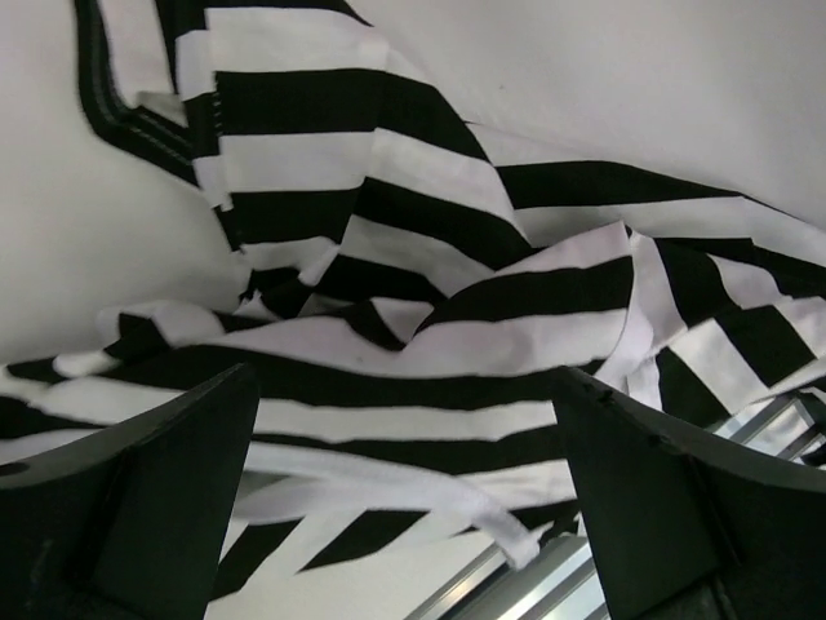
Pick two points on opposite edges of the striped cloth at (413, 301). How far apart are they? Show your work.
True span: about 20.0 cm
Endpoints: (413, 63), (413, 544)
Span in pixels = 544 - 63 = 481 px
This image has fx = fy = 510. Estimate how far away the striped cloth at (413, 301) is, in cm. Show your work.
Distance from the camera = focal length * true span / span in pixels = 510 * 20.0 / 481 = 21.2 cm
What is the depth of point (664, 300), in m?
0.201
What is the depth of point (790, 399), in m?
0.268
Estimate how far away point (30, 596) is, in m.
0.064
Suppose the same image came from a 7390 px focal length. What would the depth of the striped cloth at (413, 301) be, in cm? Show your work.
Distance from the camera = focal length * true span / span in pixels = 7390 * 20.0 / 481 = 307.3 cm
